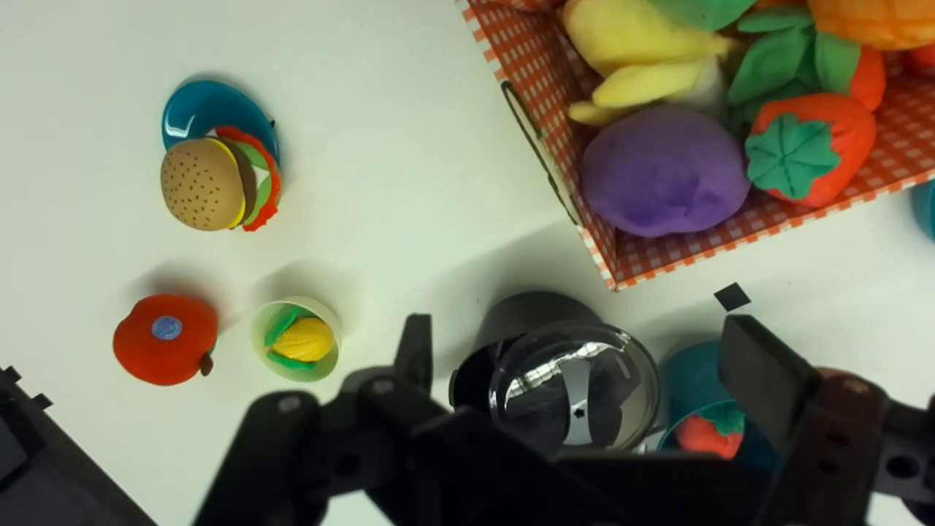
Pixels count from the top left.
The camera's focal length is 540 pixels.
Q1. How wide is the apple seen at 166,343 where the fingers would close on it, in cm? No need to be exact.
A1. It's about 7 centimeters across.

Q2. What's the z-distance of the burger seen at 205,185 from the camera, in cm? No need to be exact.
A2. Close to 36 centimeters.

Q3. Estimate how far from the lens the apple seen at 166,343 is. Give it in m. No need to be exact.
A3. Roughly 0.44 meters from the viewpoint.

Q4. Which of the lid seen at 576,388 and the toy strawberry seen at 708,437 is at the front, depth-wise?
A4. The lid is closer to the camera.

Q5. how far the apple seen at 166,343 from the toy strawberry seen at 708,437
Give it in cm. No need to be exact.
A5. Around 43 centimeters, point to point.

